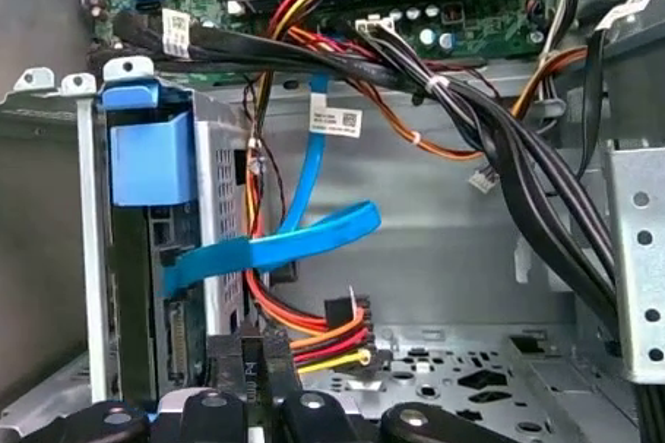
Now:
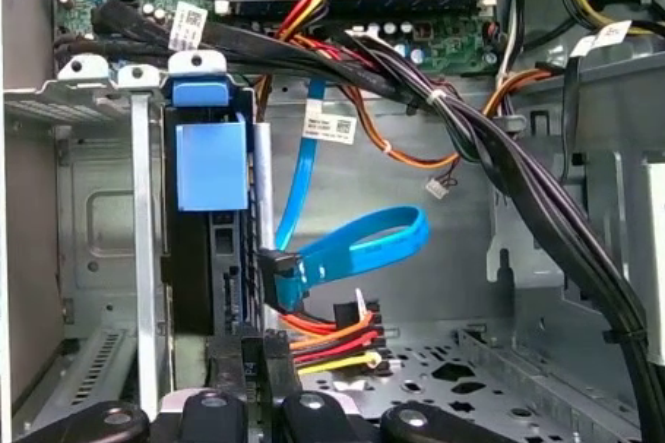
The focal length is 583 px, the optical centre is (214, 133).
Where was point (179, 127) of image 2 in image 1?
[113, 129]
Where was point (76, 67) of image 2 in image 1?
[28, 79]
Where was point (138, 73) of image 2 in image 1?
[78, 81]
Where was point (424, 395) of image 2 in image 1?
[436, 400]
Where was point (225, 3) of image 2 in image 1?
[236, 3]
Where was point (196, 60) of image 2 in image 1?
[127, 66]
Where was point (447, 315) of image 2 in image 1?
[499, 318]
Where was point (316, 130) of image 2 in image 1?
[322, 125]
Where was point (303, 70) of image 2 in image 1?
[296, 65]
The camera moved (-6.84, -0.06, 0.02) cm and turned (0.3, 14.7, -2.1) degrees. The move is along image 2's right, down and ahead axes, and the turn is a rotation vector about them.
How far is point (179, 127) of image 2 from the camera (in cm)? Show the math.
In image 1: (113, 129)
Lens distortion: small
With the camera's turn undone = (113, 129) rotated by (-0.3, -14.7, 2.1) degrees = (-52, 125)
Shift in x = -52 - 179 = -231 px
Pixels from centre = -52 - 214 = -266 px
Depth = (focal length * move right - pixels from centre * move ahead) / shift = (583 * (-6.84) - (-266) * 0.02) / (-231) = (-3987.72 - (-5.32)) / (-231) = -3982.4 / (-231) = 17.2 cm
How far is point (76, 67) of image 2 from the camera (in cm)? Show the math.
In image 1: (28, 79)
Lens distortion: small
With the camera's turn undone = (28, 79) rotated by (-0.3, -14.7, 2.1) degrees = (-153, 65)
Shift in x = -153 - 76 = -229 px
Pixels from centre = -153 - 214 = -367 px
Depth = (focal length * move right - pixels from centre * move ahead) / shift = (583 * (-6.84) - (-367) * 0.02) / (-229) = (-3987.72 - (-7.34)) / (-229) = -3980.38 / (-229) = 17.4 cm
